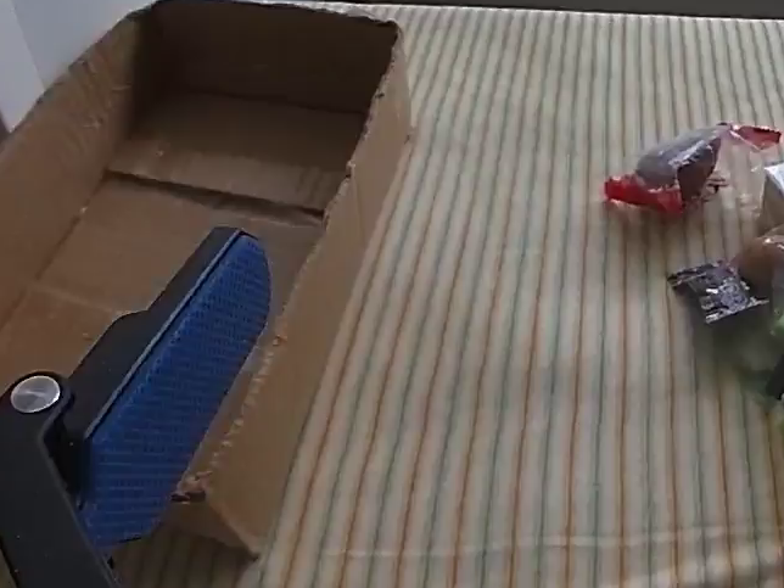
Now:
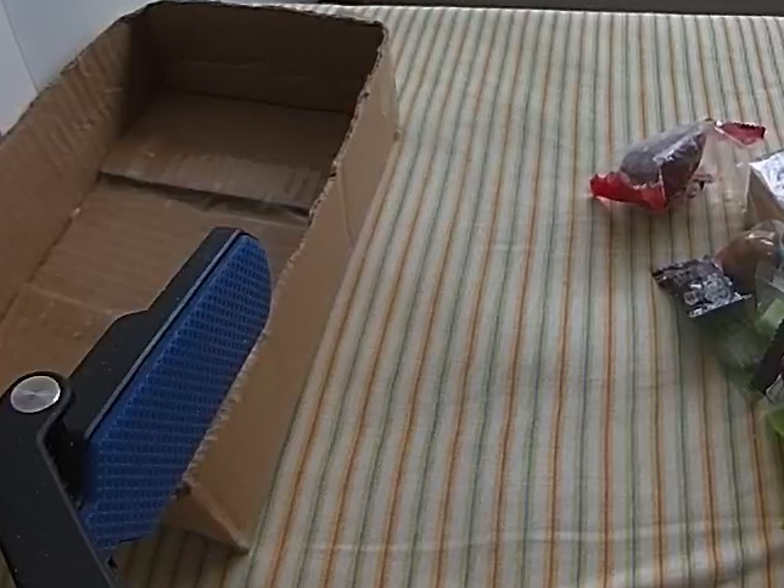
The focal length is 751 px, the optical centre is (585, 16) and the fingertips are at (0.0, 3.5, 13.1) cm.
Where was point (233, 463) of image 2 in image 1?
[246, 468]
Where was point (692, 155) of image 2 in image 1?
[707, 159]
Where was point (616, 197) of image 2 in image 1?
[631, 201]
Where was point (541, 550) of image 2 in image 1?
[556, 556]
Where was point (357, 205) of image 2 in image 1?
[370, 207]
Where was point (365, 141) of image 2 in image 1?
[380, 143]
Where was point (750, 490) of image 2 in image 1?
[765, 495]
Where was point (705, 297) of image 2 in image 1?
[721, 302]
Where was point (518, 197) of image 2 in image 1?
[531, 201]
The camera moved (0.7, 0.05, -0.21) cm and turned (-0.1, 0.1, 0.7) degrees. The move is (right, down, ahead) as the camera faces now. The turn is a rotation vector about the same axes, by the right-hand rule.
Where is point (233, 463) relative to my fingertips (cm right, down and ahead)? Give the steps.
Match in image 1: (246, 468)
Lens distortion: too large to triangulate
Depth: about 18.6 cm
Right of the camera: about -11.1 cm
Down from the camera: about 14.0 cm
Offset = (right, down, depth) - fingertips = (-11.1, 14.0, 18.6) - (0.0, 3.5, 13.1) = (-11.1, 10.5, 5.5) cm
Would closing now pinch that exact spot? no
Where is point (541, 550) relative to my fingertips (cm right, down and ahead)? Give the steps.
Match in image 1: (556, 556)
Lens distortion: too large to triangulate
Depth: about 20.6 cm
Right of the camera: about -1.5 cm
Down from the camera: about 18.0 cm
Offset = (right, down, depth) - fingertips = (-1.5, 18.0, 20.6) - (0.0, 3.5, 13.1) = (-1.5, 14.5, 7.5) cm
Would closing now pinch that exact spot? no
